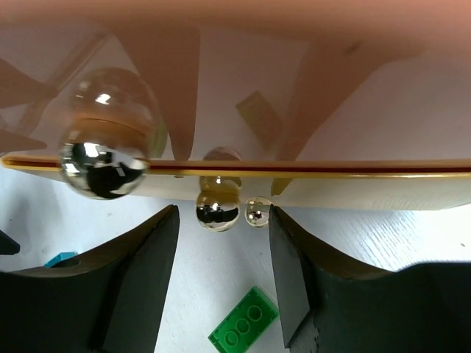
Query: in the frame, does the larger brass knob @ (x=103, y=165) sit left or right of the small brass knob @ (x=217, y=209)?
Result: left
Query: To reach the small brass knob @ (x=217, y=209), which is stationary, would the larger brass knob @ (x=103, y=165) move closer to the camera or farther from the camera?
Result: farther
